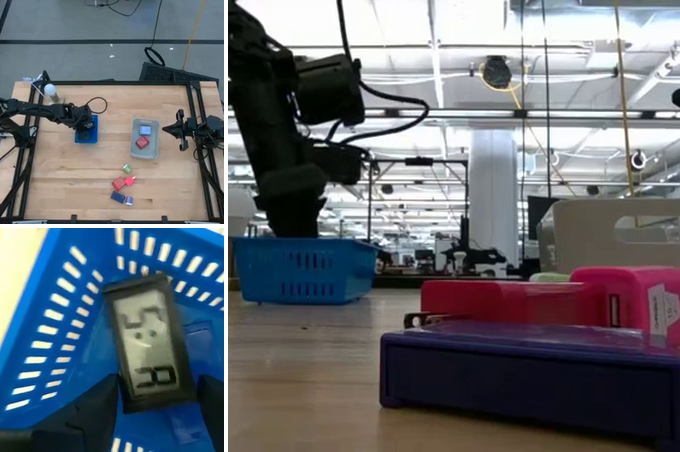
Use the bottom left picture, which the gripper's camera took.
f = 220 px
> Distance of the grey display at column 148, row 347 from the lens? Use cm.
~10.5 cm
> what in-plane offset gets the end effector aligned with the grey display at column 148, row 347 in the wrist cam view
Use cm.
Left 0.5 cm / up 1.7 cm
